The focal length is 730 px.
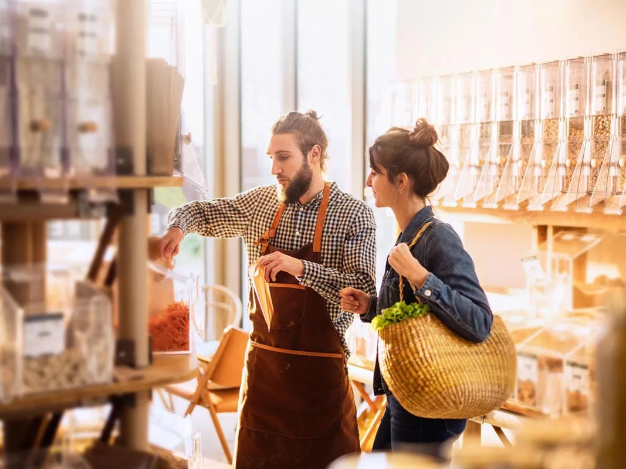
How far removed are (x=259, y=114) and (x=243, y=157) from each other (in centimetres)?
37

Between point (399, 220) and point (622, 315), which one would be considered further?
point (399, 220)

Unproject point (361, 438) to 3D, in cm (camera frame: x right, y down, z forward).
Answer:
(25, 105, 376)

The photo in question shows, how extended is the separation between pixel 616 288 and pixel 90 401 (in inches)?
39.9

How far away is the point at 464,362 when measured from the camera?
6.34 feet

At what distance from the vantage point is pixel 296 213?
9.18ft

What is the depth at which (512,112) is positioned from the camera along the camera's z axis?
9.60 feet

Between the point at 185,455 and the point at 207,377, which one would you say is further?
the point at 207,377

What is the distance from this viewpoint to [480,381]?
1.92m

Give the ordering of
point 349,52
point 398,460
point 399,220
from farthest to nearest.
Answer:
1. point 349,52
2. point 399,220
3. point 398,460

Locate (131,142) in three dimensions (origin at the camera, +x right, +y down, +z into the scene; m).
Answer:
(-0.38, -0.20, 1.55)

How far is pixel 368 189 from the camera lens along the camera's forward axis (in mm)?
4154

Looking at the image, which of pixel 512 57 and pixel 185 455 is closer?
pixel 185 455

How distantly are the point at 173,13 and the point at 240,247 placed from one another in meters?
4.14

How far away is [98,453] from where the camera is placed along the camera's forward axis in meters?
1.49

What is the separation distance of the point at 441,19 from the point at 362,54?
42.4 inches

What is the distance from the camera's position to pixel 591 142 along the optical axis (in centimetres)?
264

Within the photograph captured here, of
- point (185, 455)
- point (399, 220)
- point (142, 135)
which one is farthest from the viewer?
point (399, 220)

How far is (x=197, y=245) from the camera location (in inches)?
232

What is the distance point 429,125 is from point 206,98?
3.88m

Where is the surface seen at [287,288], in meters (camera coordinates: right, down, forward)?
(-0.09, 0.20, 2.70)

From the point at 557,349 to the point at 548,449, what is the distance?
1.41 feet

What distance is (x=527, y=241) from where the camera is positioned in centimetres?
340
